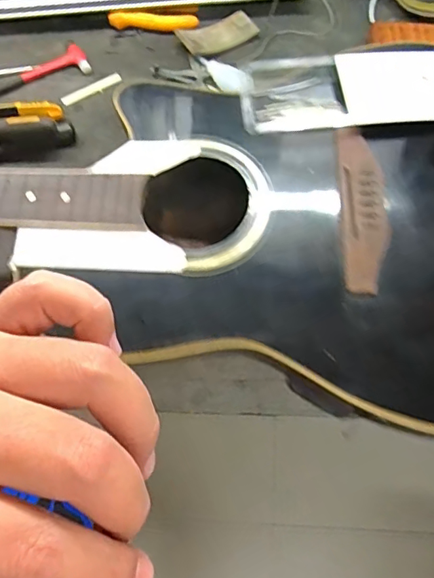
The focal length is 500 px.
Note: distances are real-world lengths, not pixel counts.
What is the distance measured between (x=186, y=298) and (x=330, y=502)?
89.7 cm

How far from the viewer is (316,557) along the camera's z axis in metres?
1.088

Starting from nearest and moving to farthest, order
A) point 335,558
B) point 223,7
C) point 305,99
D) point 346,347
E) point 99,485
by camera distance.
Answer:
point 99,485
point 346,347
point 305,99
point 223,7
point 335,558

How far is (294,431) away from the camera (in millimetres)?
1182

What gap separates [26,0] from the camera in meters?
0.666

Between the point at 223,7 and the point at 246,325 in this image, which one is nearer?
the point at 246,325

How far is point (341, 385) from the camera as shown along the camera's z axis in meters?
0.396

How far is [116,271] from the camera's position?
43.1cm

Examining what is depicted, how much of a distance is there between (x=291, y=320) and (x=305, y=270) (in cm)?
4.5

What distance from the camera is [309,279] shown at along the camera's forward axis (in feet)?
1.370

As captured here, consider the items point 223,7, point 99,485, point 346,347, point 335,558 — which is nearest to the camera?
point 99,485

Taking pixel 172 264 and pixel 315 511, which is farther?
pixel 315 511

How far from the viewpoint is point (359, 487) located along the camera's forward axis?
1.132 m

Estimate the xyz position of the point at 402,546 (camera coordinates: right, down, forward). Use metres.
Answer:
(0.394, 0.548, 1.068)

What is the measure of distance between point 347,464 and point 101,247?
3.025 ft

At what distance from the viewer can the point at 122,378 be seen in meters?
0.149

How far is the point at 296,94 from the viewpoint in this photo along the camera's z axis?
0.496m

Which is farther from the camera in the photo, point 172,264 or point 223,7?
point 223,7

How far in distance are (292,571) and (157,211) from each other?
2.982 feet

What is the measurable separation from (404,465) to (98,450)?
1.144 metres

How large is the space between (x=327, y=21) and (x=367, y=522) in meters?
0.995

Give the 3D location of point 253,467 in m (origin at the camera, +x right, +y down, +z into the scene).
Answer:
(0.085, 0.412, 1.169)

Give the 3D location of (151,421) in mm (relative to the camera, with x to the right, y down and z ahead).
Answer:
(-20, 41, 159)
